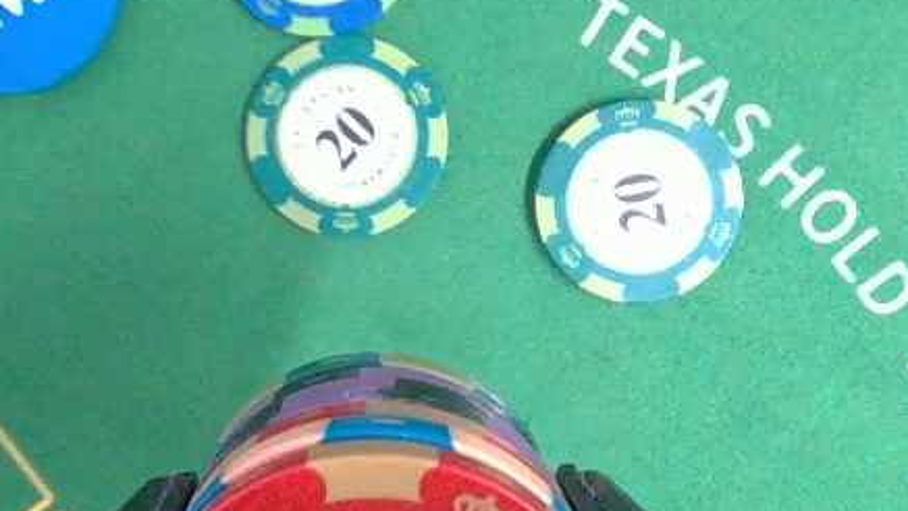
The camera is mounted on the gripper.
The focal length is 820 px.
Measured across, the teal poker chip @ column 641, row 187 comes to 0.040 m.
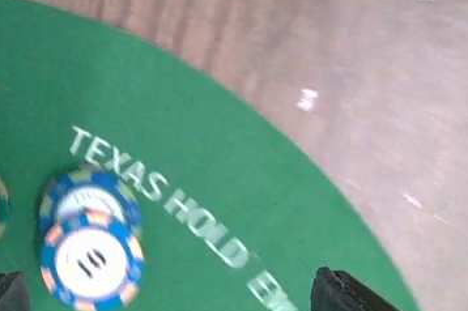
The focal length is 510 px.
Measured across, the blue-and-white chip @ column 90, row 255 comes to 0.040 m.
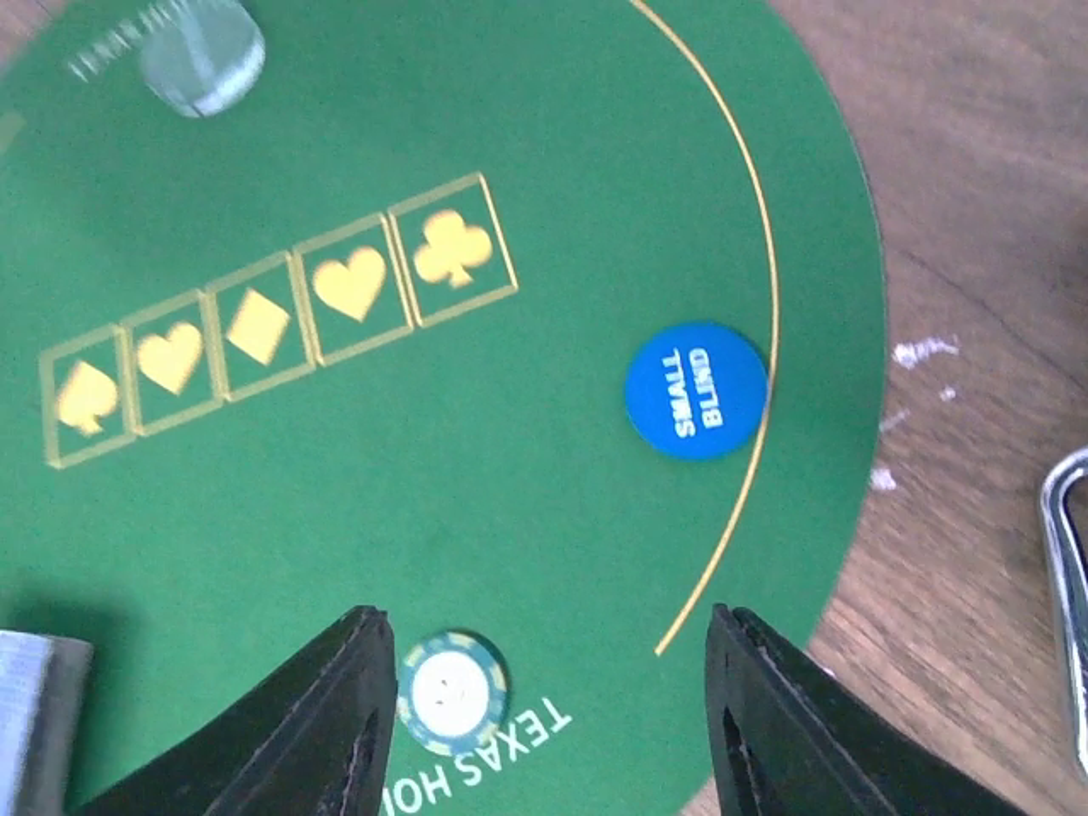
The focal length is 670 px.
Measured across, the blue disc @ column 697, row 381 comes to 0.048 m.
